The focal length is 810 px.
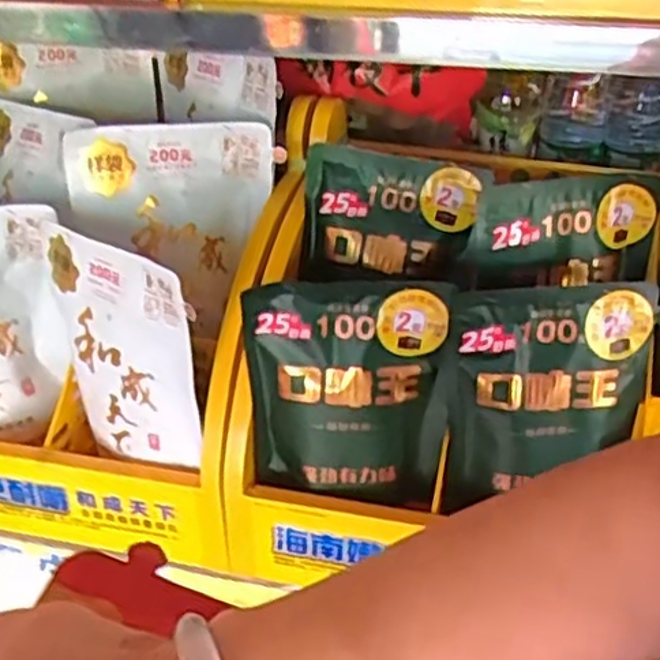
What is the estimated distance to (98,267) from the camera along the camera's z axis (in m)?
0.64

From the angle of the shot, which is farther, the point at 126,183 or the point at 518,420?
the point at 126,183

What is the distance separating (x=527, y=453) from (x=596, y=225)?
19.2cm

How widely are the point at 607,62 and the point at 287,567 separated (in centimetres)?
46.4

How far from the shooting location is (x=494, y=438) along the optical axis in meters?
0.63

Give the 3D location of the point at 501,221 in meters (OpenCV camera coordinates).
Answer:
(0.133, -0.084, 0.626)

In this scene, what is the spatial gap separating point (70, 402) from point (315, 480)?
0.809 ft

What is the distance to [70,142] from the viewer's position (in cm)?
70.9

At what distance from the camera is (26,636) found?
284 millimetres

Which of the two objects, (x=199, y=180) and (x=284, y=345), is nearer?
(x=284, y=345)

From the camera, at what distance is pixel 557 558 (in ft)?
0.97

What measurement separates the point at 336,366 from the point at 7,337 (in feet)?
1.04

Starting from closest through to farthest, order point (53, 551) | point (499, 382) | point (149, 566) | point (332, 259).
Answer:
point (149, 566)
point (499, 382)
point (332, 259)
point (53, 551)

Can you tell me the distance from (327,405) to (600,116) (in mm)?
417

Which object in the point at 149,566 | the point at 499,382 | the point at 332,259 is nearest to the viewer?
the point at 149,566

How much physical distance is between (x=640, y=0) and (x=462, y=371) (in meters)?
0.29

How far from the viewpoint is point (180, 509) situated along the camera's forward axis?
0.68 meters

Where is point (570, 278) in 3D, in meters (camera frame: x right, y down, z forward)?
(0.197, -0.042, 0.657)

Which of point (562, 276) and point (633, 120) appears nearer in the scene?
point (562, 276)

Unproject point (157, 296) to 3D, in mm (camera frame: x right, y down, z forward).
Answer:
(-126, -25, 605)

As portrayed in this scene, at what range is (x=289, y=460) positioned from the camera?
657 mm

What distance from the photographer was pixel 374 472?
0.65m

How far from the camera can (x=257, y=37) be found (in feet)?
1.62
